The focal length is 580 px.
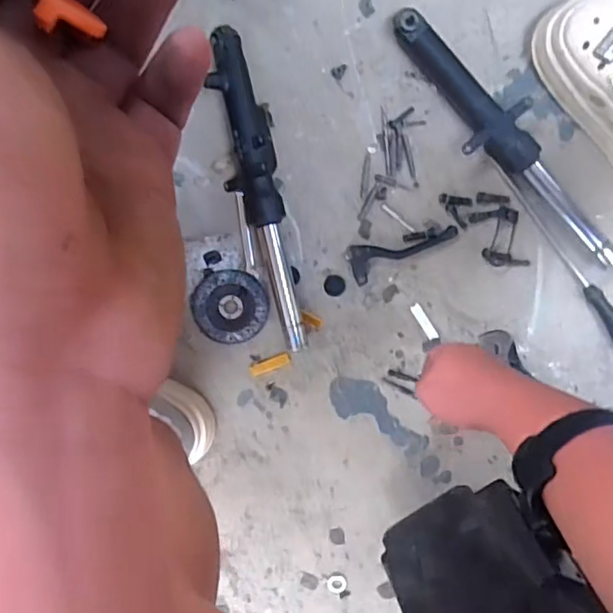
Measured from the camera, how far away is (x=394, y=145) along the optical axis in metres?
0.669

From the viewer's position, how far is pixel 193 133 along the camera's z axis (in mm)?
672

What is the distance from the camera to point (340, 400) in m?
0.698

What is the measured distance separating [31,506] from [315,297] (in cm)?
58.2

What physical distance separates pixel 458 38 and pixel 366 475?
51.9 cm

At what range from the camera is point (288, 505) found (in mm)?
712

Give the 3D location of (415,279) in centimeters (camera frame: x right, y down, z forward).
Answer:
(12.8, -3.1, 68.4)

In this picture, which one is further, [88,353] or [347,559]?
[347,559]

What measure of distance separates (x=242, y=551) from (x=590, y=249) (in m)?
0.542

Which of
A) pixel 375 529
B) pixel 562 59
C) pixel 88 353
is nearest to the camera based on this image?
pixel 88 353

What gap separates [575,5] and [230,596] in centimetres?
77.7

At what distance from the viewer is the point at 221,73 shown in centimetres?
62.6

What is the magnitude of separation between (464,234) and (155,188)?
0.560 meters

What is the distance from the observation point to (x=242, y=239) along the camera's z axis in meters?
0.685

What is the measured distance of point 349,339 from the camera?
2.266 feet

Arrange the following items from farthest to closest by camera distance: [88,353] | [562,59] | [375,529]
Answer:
[375,529], [562,59], [88,353]

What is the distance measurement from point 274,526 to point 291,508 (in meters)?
0.031

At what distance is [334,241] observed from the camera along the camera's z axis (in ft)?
2.233

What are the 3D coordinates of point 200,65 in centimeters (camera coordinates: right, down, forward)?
(-3.0, -6.8, 16.5)

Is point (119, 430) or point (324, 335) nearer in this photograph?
point (119, 430)

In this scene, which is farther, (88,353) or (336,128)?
(336,128)

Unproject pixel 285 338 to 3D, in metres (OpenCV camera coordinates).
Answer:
(-0.025, 0.037, 0.670)

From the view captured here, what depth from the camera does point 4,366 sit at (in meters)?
0.106
